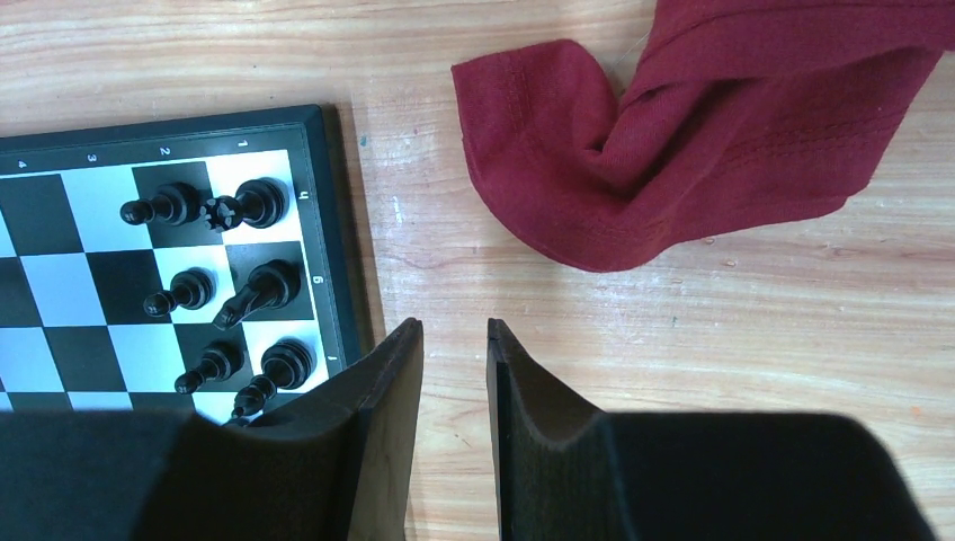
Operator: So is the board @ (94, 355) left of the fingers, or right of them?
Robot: Confirmed: left.
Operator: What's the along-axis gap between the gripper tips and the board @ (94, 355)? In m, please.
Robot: Around 0.023 m forward.
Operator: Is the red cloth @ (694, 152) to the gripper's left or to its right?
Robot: Right, as far as I can tell.
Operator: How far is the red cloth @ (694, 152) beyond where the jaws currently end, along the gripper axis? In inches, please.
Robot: 0.8 in from the fingertips.
